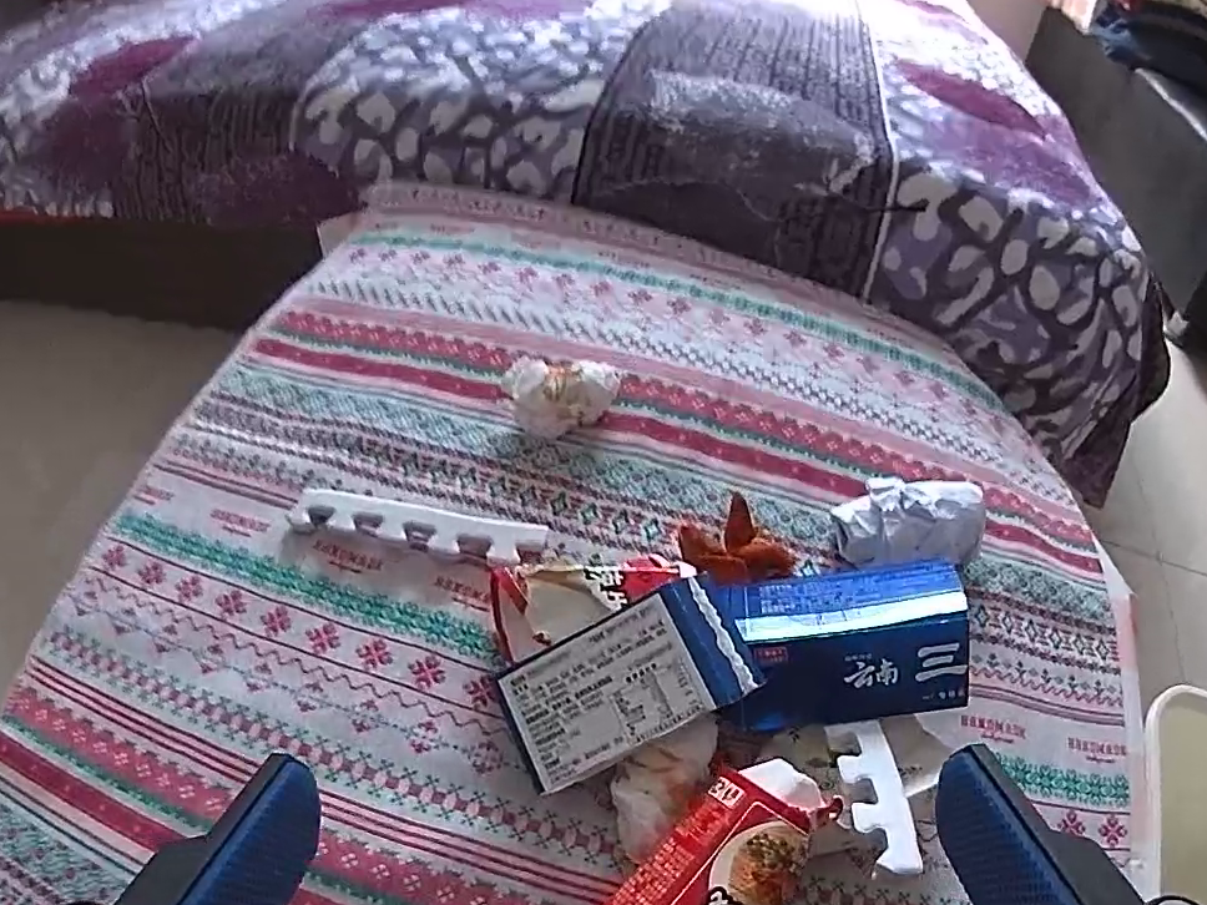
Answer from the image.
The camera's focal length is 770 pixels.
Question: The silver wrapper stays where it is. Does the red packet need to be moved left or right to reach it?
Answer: right

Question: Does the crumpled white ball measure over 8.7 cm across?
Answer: No

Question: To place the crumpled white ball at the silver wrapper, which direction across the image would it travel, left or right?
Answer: right

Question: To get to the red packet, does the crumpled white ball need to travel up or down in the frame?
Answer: down

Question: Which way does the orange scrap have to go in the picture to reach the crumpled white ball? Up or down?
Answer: up

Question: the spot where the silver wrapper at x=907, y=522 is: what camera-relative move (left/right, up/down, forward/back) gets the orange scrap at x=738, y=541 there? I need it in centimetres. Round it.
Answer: right: 9 / up: 1 / back: 2

